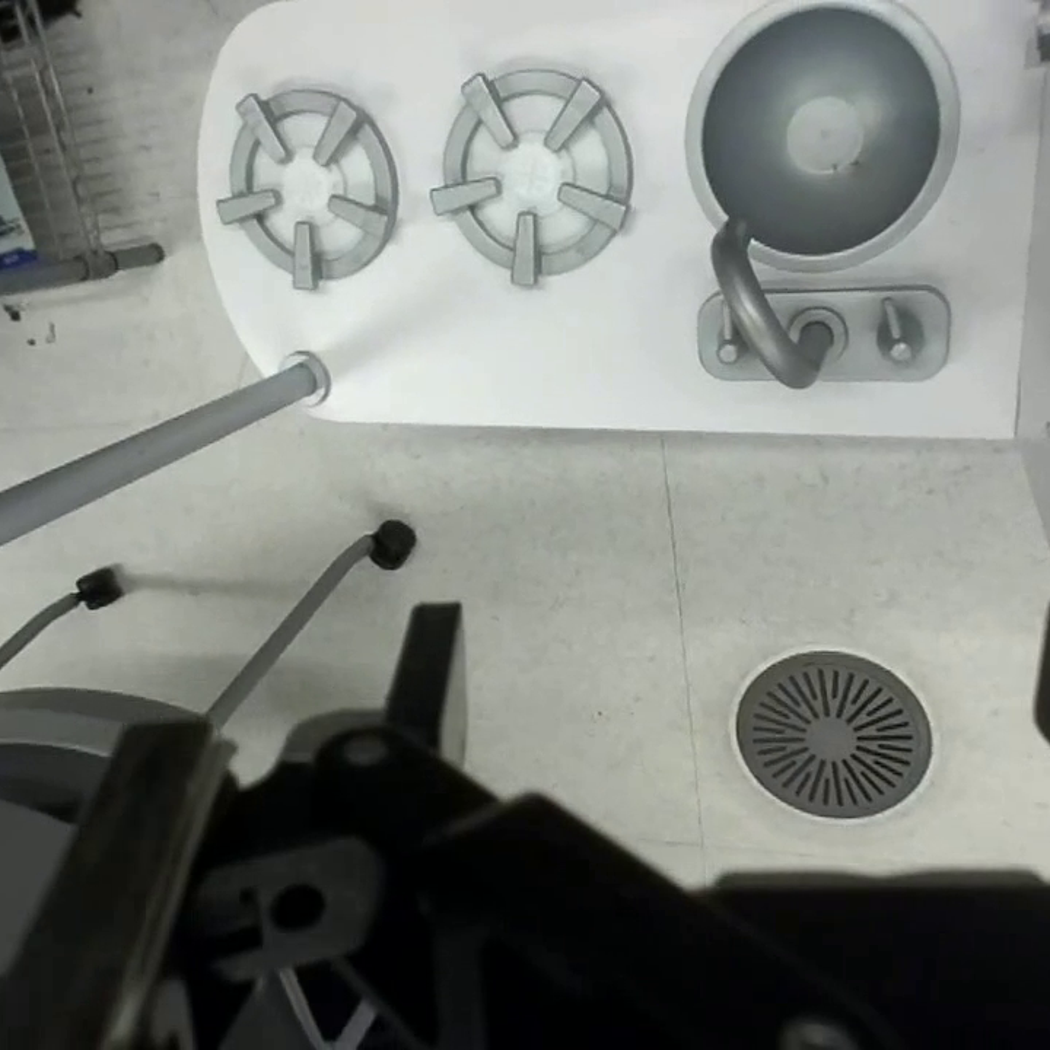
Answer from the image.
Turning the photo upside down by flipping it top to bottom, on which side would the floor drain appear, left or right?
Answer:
right
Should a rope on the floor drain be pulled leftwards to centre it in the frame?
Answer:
yes
